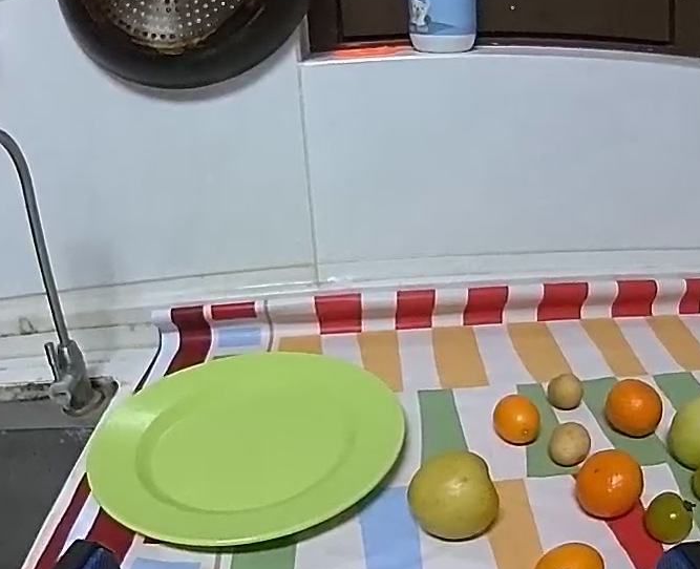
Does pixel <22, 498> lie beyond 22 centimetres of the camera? Yes
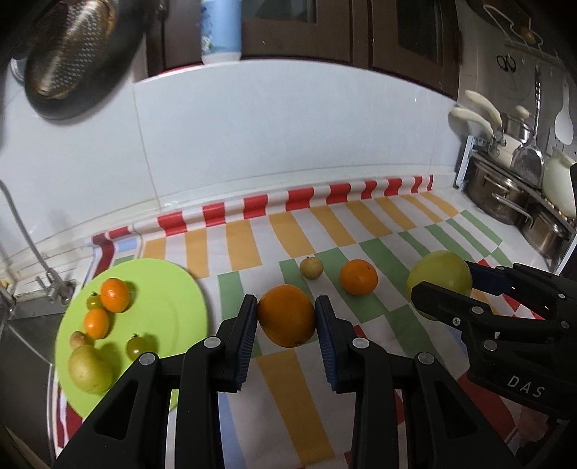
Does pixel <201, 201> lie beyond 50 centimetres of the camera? No
